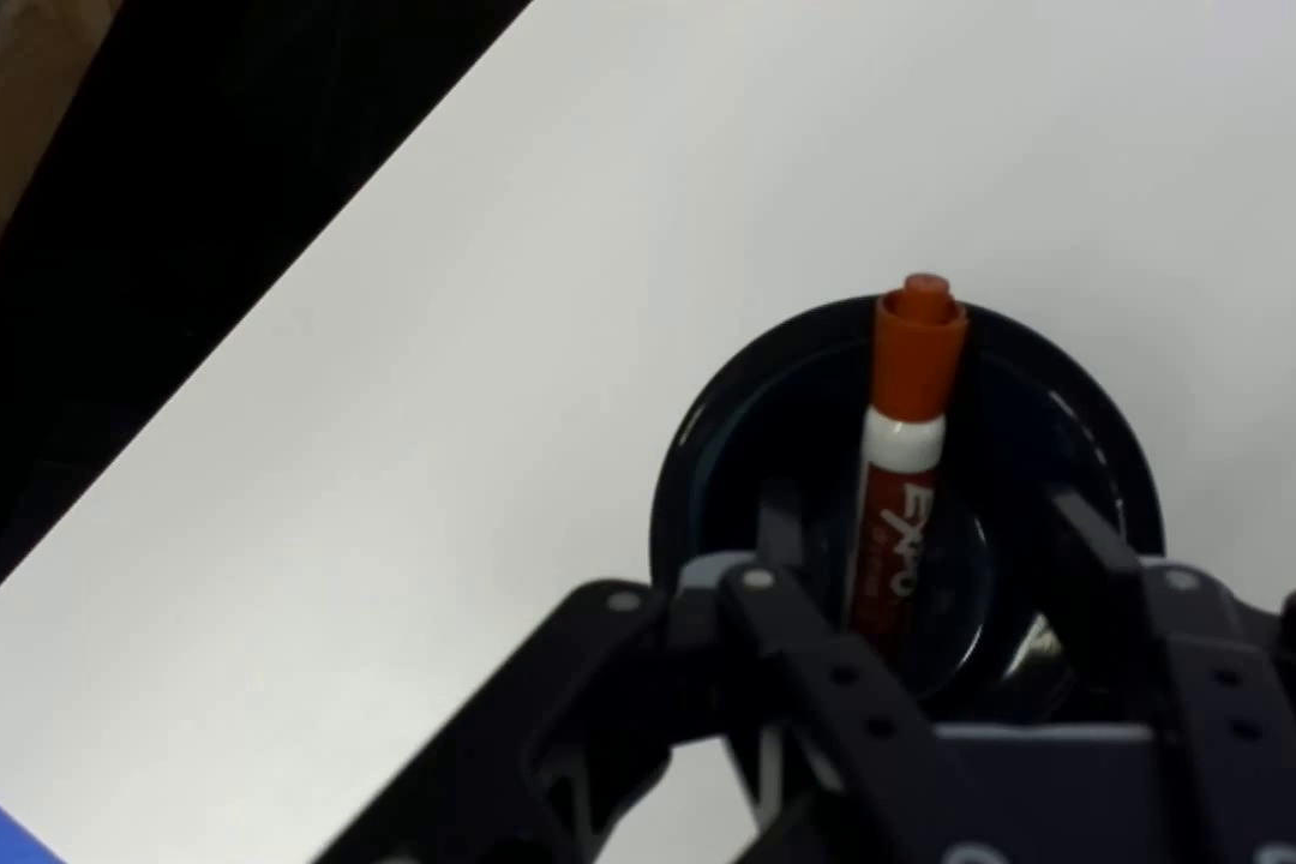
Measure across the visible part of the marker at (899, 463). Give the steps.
True size ≈ 1.5 cm
Opposite edges: (862, 457), (935, 470)
Size in pixels = sqrt((935 - 862)^2 + (470 - 457)^2) = 74 px
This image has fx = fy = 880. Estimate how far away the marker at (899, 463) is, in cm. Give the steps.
Depth = focal length * true size / size in pixels = 880 * 1.5 / 74 = 17.8 cm
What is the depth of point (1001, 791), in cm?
8.7
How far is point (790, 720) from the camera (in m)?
0.093
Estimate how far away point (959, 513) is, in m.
0.236
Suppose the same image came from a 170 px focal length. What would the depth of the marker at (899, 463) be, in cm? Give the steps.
Depth = focal length * true size / size in pixels = 170 * 1.5 / 74 = 3.4 cm
